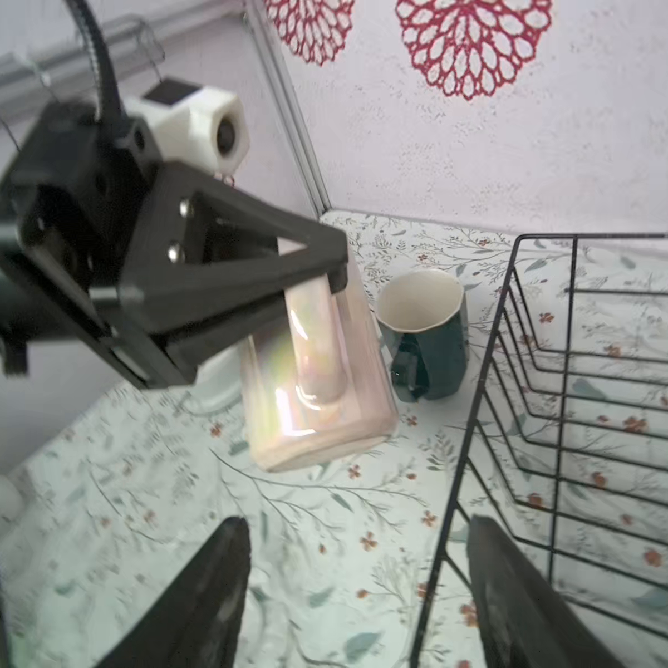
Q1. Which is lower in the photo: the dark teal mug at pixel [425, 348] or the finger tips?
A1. The finger tips.

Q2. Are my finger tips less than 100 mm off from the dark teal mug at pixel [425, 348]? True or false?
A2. False.

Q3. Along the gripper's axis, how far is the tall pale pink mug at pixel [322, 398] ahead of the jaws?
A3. 77 mm.

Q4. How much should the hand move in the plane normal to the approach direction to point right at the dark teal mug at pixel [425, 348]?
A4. 61 mm to the right / 79 mm down.

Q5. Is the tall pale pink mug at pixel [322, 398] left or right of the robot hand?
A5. Left.

